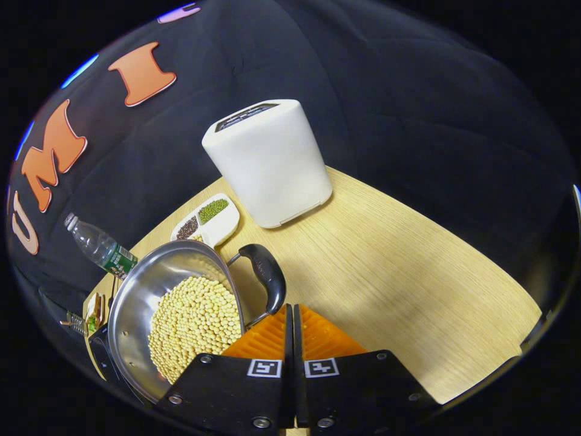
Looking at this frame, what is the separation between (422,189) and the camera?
1.763 ft

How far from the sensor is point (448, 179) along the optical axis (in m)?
0.432

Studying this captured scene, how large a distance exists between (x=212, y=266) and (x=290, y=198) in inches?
5.07

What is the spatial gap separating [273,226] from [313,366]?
7.73 inches

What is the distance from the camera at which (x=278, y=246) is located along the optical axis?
236mm

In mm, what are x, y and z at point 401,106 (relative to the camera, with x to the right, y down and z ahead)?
(316, -363, 397)

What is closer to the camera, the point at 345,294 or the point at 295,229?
the point at 345,294

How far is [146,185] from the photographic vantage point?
0.435 meters

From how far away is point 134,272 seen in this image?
210 millimetres

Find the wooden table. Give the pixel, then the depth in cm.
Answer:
(399, 267), 15.7 cm

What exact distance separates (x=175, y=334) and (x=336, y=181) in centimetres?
33.4

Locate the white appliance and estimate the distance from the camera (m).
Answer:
(268, 160), 0.187 m

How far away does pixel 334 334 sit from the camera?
9.0 centimetres

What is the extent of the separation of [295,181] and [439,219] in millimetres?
624

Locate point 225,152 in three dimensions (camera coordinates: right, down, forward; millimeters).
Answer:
(-63, -72, 171)

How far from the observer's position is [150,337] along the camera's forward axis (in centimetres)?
17.2

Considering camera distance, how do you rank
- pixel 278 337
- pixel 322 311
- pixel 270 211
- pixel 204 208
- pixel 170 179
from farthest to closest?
1. pixel 170 179
2. pixel 204 208
3. pixel 270 211
4. pixel 322 311
5. pixel 278 337

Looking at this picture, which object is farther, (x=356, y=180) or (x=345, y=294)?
(x=356, y=180)

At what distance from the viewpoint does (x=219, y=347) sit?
0.473 feet
